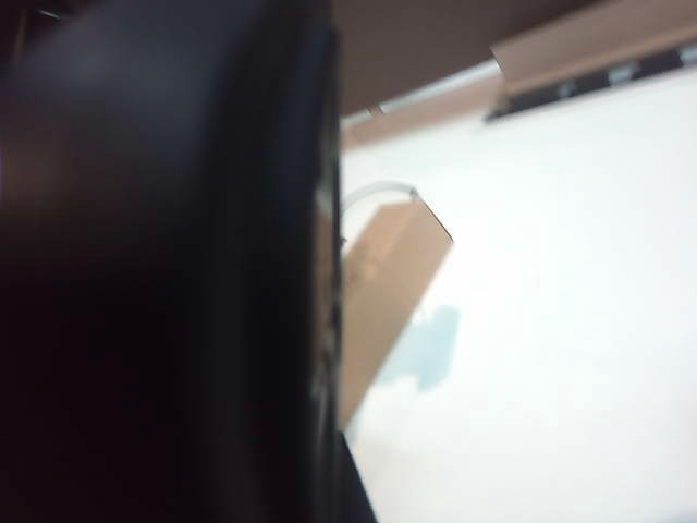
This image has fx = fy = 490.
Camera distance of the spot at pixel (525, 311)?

0.407 m

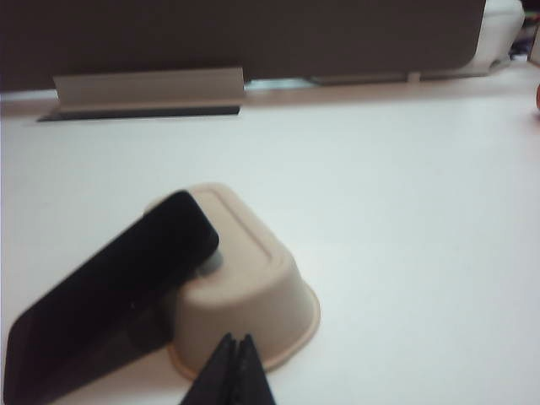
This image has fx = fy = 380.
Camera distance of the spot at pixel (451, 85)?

0.694 m

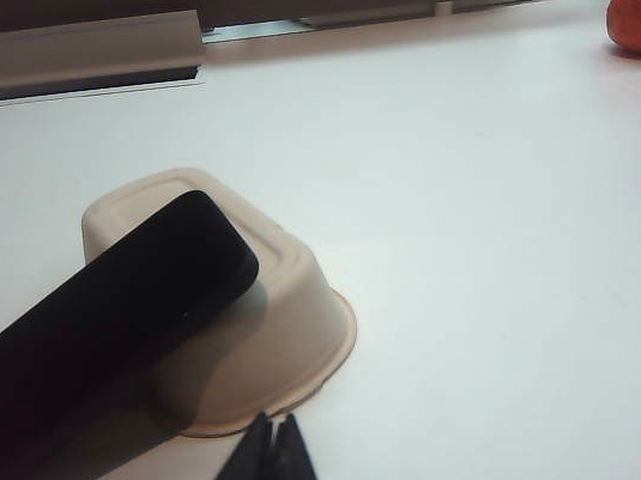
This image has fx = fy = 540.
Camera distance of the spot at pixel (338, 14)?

0.715 m

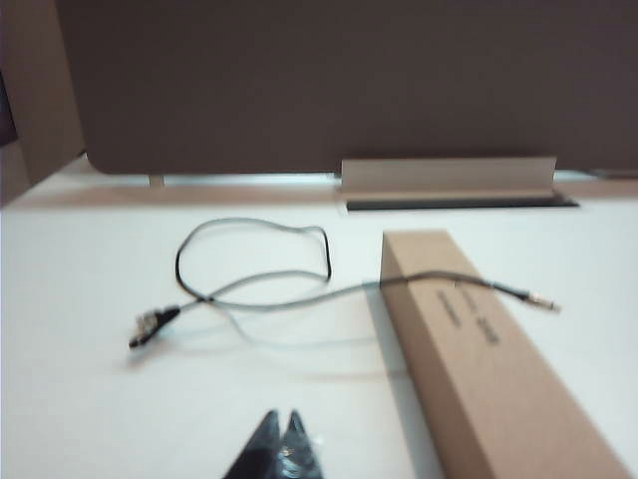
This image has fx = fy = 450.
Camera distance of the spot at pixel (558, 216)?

0.683 m

